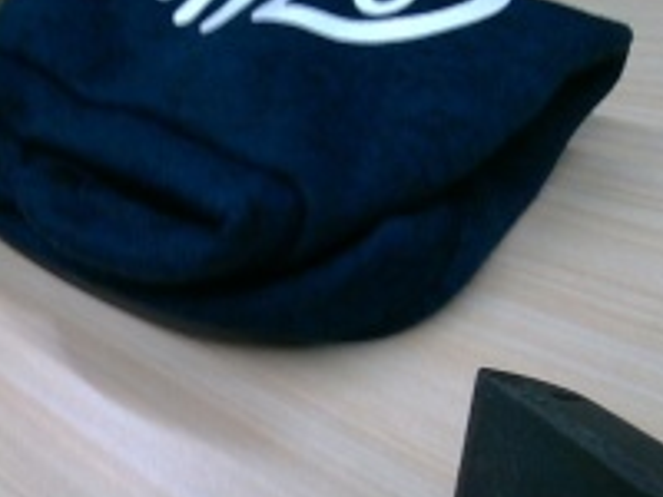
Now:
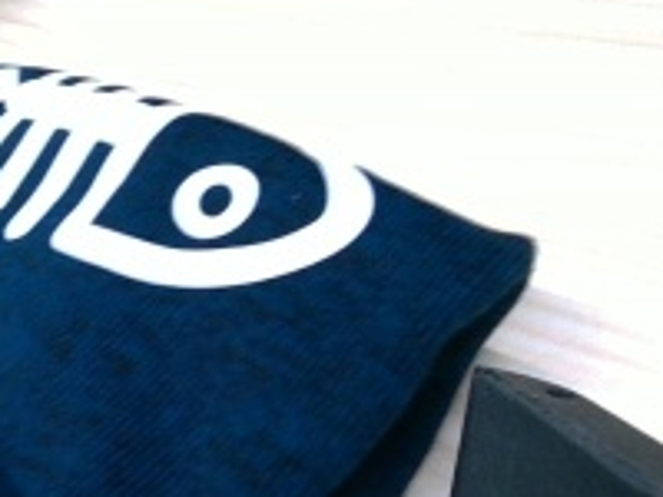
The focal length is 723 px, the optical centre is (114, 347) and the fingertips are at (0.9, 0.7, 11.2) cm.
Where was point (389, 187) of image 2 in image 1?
out of view
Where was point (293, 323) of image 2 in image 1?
[454, 53]
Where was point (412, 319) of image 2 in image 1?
[550, 44]
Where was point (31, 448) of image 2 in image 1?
[245, 118]
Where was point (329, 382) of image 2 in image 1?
[489, 79]
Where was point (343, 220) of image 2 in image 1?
out of view
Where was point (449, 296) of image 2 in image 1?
[576, 33]
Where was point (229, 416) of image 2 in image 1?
[405, 104]
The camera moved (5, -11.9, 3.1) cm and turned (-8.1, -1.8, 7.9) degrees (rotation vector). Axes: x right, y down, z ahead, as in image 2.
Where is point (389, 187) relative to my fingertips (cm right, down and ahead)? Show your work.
Same point in image 1: out of view, so can't triangulate
Estimated depth ≈ 16.7 cm
Right of the camera = (x - centre x) * depth / focal length = (389 - 114) * 16.7 / 723 = 6.4 cm
Down from the camera = (y - centre y) * depth / focal length = (187 - 347) * 16.7 / 723 = -3.7 cm
Offset = (right, down, depth) - fingertips = (6.4, -3.7, 16.7) - (0.9, 0.7, 11.2) = (5.5, -4.4, 5.5) cm
Would the fingertips close on that exact spot? no
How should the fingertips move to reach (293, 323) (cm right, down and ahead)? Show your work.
Same point in image 1: (454, 53)
Lens distortion: small
Without the rotation = (454, 53) rotated by (8.1, 1.8, -7.9) degrees = (454, -131)
Shift in y = -131 - 323 = -454 px
Pixels from centre = -131 - 347 = -478 px
Depth = (focal length * move down - pixels from centre * move ahead) / shift = (723 * (-11.9) - (-478) * 3.1) / (-454) = (-8603.7 - (-1481.8)) / (-454) = -7121.9 / (-454) = 15.7 cm
Right of the camera = (x - centre x) * depth / focal length = (293 - 114) * 15.7 / 723 = 3.9 cm
Down from the camera = (y - centre y) * depth / focal length = (323 - 347) * 15.7 / 723 = -0.5 cm
Offset = (right, down, depth) - fingertips = (3.9, -0.5, 15.7) - (0.9, 0.7, 11.2) = (3.0, -1.2, 4.5) cm
Would the fingertips close on that exact spot? no
